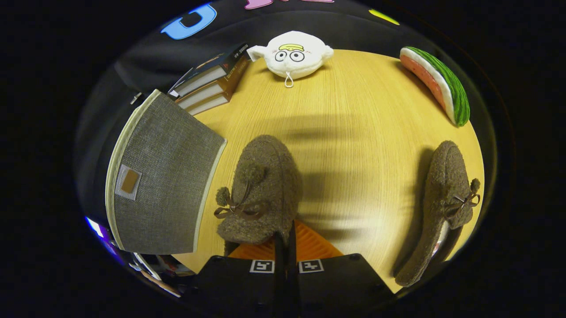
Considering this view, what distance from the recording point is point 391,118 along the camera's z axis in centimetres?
18.6

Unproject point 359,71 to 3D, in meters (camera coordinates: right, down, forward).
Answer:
(0.176, -0.260, 0.247)

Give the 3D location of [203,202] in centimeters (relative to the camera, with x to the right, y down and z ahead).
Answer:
(-15.2, 7.8, 22.4)

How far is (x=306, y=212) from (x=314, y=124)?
0.152m

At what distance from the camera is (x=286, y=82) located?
283mm

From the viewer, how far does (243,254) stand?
0.081m

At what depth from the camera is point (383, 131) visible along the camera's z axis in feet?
0.602

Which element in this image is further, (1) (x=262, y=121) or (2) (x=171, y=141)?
(1) (x=262, y=121)

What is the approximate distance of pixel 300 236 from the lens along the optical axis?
108mm

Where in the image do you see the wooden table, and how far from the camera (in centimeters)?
(354,132), 19.7 centimeters

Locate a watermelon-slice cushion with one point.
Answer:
(435,83)

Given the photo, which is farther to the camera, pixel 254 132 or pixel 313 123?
pixel 254 132

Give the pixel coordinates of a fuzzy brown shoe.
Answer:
(261, 189)

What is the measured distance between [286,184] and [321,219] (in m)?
0.081

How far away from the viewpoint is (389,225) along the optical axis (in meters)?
0.135

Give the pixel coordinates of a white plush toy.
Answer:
[292, 54]

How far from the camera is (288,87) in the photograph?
0.275 meters

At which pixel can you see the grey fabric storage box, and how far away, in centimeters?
[167,176], 14.9 centimeters

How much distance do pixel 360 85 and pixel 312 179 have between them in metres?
0.243

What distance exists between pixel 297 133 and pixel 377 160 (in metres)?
0.131

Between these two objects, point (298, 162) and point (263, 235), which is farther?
point (298, 162)

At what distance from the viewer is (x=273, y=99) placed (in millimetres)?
274
